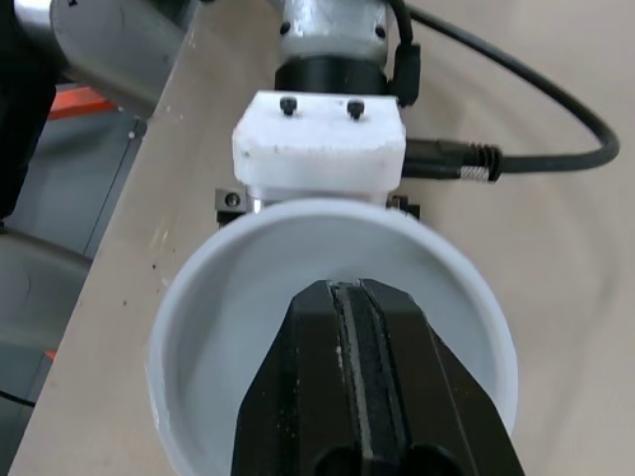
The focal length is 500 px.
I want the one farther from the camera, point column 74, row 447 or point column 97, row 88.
Point column 97, row 88
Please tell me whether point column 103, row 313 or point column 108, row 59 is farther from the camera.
Point column 108, row 59
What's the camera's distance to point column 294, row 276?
11.4 centimetres
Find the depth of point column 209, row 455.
9.5 centimetres
